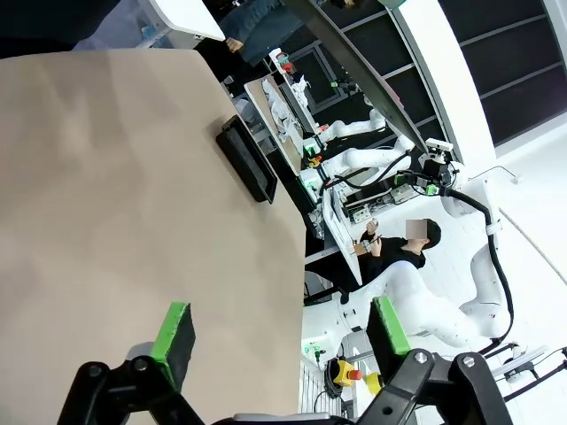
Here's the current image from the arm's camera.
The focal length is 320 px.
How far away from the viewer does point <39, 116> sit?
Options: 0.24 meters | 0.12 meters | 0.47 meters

0.24 meters

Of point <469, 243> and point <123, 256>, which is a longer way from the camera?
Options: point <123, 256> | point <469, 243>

point <469, 243>

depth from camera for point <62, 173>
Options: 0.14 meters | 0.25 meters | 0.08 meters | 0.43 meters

0.25 meters

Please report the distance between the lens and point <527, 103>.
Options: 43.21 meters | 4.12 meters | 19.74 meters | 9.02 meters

4.12 meters

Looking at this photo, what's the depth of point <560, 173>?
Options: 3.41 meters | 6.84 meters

3.41 meters

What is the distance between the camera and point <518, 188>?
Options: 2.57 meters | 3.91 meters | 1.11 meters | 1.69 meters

3.91 meters

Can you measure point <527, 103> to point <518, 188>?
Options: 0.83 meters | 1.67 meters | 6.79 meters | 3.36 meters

1.67 meters

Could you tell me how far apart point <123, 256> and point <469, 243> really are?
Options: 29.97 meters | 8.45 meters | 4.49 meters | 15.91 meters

4.49 meters

